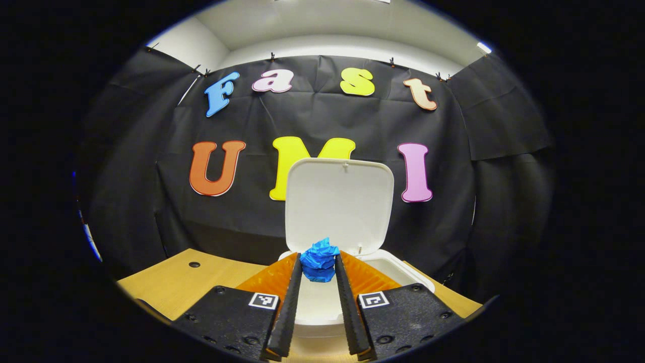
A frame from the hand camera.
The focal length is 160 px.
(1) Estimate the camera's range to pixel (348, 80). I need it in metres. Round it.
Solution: Its depth is about 0.66 metres.
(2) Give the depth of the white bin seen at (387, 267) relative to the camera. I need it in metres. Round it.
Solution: Somewhere near 0.22 metres.
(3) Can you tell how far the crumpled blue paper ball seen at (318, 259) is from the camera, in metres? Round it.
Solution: I'd estimate 0.13 metres.
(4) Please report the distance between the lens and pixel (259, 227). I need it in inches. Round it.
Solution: Maybe 23 inches.
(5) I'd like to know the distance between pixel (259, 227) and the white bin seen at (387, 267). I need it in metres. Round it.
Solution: Around 0.51 metres.
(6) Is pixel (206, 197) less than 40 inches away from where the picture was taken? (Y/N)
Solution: Y
